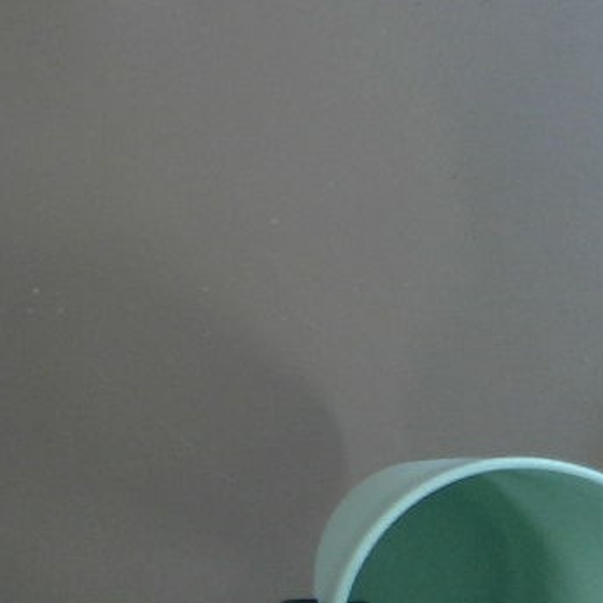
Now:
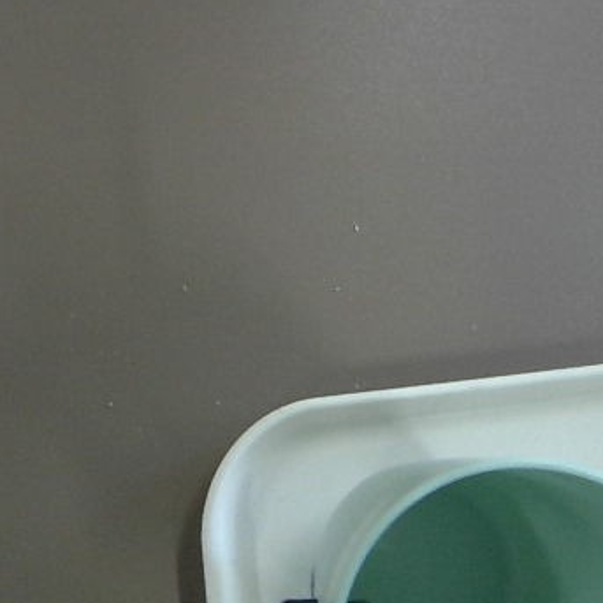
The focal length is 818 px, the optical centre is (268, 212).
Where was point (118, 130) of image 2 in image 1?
[549, 130]
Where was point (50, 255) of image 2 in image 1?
[519, 241]
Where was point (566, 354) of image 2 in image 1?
out of view
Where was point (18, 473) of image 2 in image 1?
[533, 421]
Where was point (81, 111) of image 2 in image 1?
[518, 117]
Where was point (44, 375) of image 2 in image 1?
[536, 340]
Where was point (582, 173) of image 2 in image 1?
out of view
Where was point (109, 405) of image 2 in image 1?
[589, 358]
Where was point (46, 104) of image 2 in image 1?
[490, 114]
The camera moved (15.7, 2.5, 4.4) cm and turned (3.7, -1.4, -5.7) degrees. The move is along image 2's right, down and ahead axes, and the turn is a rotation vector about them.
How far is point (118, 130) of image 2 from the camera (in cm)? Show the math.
Same point in image 1: (549, 130)
Lens distortion: small
Without the rotation = (549, 130) rotated by (-3.7, 1.4, 5.7) degrees = (575, 212)
Parallax in x = 575 - 118 = 457 px
Pixels from centre = 575 - 268 = 307 px
Depth = (focal length * move right - pixels from centre * move ahead) / parallax = (818 * 15.7 - 307 * 4.4) / 457 = (12842.6 - 1350.8) / 457 = 11491.8 / 457 = 25.1 cm
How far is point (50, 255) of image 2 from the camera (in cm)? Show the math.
Same point in image 1: (519, 241)
Lens distortion: small
Without the rotation = (519, 241) rotated by (-3.7, 1.4, 5.7) degrees = (536, 321)
Parallax in x = 536 - 50 = 486 px
Pixels from centre = 536 - 268 = 268 px
Depth = (focal length * move right - pixels from centre * move ahead) / parallax = (818 * 15.7 - 268 * 4.4) / 486 = (12842.6 - 1179.2) / 486 = 11663.4 / 486 = 24.0 cm
